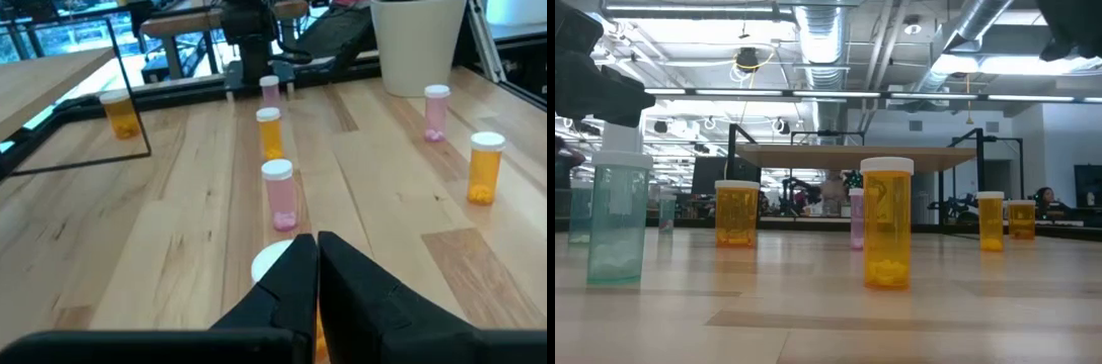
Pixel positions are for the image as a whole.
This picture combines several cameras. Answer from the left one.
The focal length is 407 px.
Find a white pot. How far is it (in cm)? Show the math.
Pixel: (414, 37)
Opposite edges: (419, 2), (419, 95)
Span in pixels = 95 - 2 = 93 px
Physical span: about 13.4 cm
Depth = focal length * physical span / span in pixels = 407 * 13.4 / 93 = 58.6 cm
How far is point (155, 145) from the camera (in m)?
0.585
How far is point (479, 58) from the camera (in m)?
0.671
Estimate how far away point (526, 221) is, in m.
0.334
